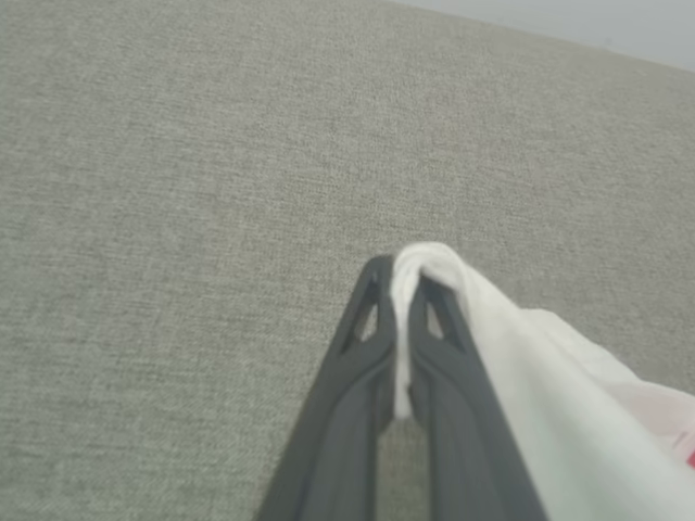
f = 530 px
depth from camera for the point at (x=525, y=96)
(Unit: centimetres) 27.8 centimetres.
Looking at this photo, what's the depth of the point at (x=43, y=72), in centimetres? 23.1 centimetres.
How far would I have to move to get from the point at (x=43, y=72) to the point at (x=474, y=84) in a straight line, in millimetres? 198 millimetres.
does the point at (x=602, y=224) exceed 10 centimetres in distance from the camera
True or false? True.
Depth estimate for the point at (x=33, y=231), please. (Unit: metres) 0.178 metres.
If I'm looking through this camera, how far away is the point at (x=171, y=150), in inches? 8.2 inches.
